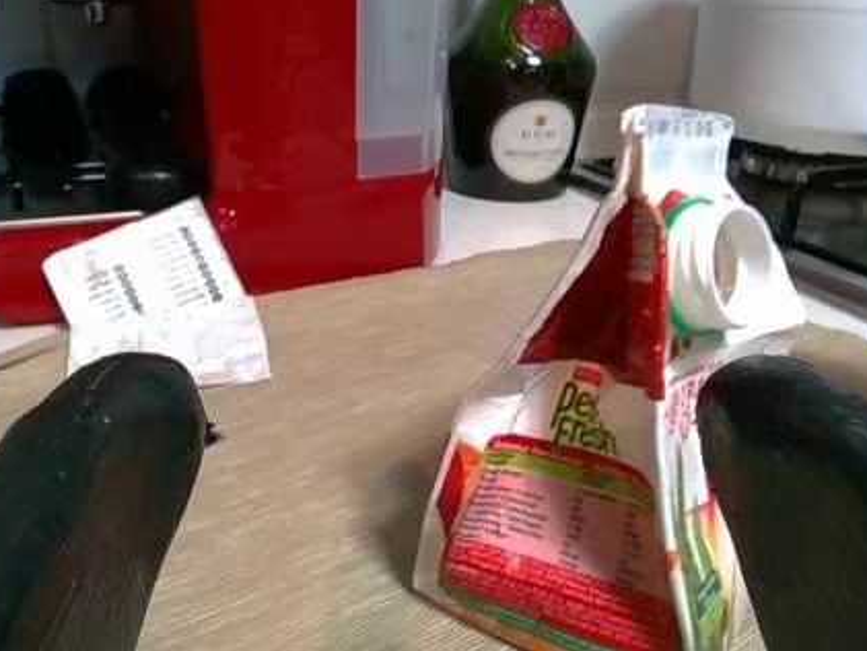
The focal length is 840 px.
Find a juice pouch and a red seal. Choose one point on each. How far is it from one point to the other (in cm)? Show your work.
Juice pouch: at (577, 540), depth ~ 18.5 cm
Red seal: at (540, 25), depth ~ 52.7 cm
Gap across the image ~ 24.5 cm
Depth gap = 52.7 - 18.5 = 34.2 cm
Distance = sqrt(gap across the image**2 + depth gap**2) = sqrt(24.5**2 + 34.2**2) = 42.1 cm
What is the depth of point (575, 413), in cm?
18.0
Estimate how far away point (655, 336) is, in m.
0.162
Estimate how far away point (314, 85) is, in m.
0.377
